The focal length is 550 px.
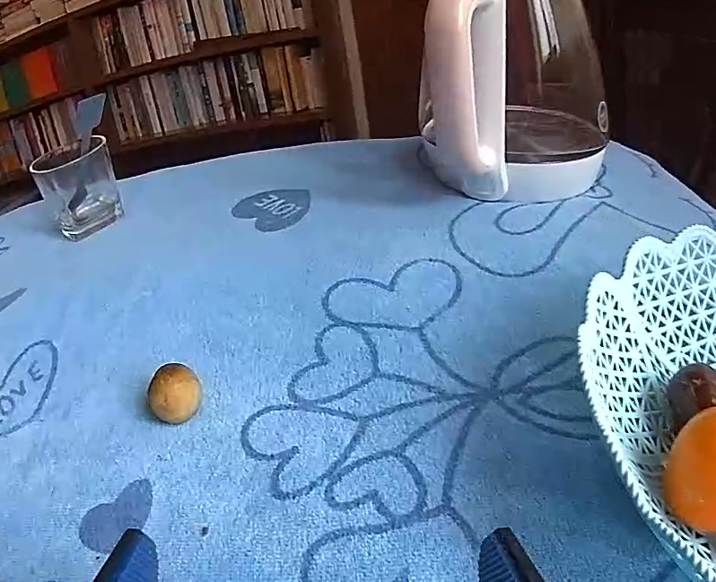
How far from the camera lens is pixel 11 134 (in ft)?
5.893

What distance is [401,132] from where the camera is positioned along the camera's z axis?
182.6cm

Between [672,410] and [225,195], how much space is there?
38.1cm

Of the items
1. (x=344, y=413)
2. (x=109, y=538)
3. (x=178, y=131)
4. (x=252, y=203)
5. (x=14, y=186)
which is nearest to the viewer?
(x=109, y=538)

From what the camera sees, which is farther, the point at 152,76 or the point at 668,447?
the point at 152,76

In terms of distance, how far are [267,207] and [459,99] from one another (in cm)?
17.7

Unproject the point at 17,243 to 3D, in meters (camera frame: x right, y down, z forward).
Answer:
(-0.322, -0.059, 0.458)

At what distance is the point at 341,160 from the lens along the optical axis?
19.57 inches

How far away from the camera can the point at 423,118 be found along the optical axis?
45.7 cm

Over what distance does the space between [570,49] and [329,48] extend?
137.5cm

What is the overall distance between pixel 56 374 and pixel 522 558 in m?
0.270

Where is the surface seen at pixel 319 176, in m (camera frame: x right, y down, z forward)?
(-0.032, -0.100, 0.471)

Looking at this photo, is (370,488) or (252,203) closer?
(370,488)

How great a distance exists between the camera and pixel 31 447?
22.6 centimetres

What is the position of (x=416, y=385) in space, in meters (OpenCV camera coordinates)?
(0.026, 0.040, 0.235)

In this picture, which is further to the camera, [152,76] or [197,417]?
[152,76]

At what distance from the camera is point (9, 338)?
0.308 meters

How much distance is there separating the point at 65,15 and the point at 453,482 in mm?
1912

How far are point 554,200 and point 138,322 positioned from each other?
0.301 m

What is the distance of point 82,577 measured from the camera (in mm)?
165

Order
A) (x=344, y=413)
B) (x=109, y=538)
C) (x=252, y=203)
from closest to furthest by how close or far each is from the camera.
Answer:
1. (x=109, y=538)
2. (x=344, y=413)
3. (x=252, y=203)

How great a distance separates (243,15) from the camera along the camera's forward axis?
1.528 meters

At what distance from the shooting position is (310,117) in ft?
5.413
